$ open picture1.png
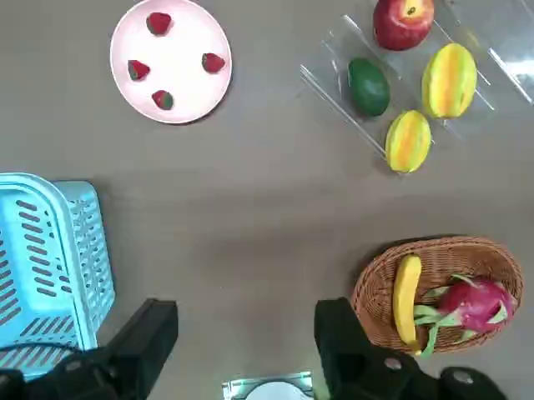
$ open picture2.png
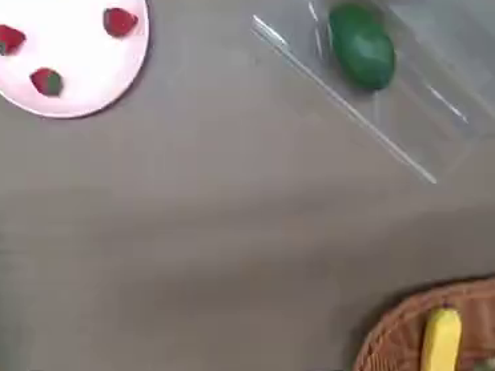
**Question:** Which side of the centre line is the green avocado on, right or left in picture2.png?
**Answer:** Right

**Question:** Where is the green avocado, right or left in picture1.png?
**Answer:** Right

